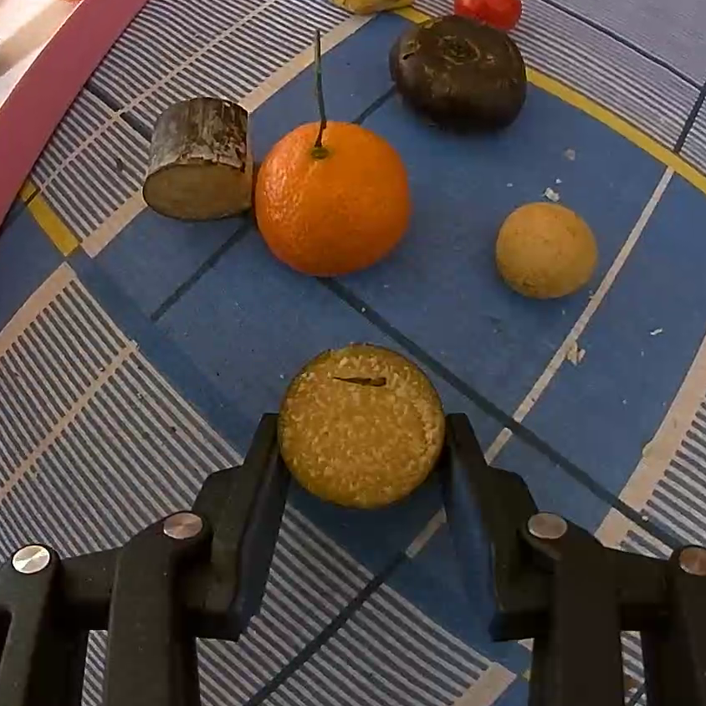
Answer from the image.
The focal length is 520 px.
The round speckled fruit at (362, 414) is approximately 1.4 inches in width.
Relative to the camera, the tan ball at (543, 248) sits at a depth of 4.9 inches.
